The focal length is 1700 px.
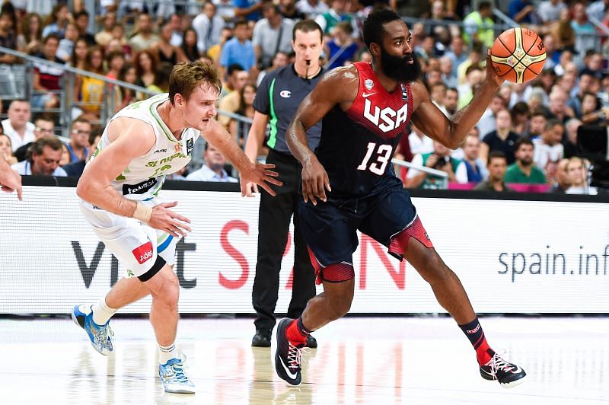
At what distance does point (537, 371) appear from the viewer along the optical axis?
11778 mm

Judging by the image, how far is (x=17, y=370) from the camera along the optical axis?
35.6ft

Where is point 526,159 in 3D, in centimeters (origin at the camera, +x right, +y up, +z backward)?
(276, 54, -2117)

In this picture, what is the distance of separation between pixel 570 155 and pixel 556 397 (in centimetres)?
1373

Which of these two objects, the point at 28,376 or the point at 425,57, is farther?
the point at 425,57

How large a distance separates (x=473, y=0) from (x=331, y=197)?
24424 mm

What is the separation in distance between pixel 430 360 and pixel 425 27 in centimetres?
1928

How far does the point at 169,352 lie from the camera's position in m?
9.99

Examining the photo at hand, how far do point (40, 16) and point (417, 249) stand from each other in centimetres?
1679

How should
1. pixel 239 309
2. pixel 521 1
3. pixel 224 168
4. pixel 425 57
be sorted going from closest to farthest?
pixel 239 309 < pixel 224 168 < pixel 425 57 < pixel 521 1

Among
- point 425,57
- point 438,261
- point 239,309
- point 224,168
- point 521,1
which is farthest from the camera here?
point 521,1

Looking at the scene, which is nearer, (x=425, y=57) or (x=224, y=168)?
(x=224, y=168)

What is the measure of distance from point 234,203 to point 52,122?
4.08 meters

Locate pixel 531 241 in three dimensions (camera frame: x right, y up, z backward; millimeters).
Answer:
(2321, -400, -17368)

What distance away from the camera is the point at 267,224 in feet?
44.3

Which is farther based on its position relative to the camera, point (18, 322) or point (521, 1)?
point (521, 1)

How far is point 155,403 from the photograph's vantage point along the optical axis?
921cm

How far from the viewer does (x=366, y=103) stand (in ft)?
32.6

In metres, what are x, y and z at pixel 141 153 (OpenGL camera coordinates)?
(-0.91, 0.28, -9.57)

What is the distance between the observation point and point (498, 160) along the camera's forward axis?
19.6 meters

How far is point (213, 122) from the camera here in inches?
413

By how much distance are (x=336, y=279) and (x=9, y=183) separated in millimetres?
2008

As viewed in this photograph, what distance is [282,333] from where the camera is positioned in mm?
10628
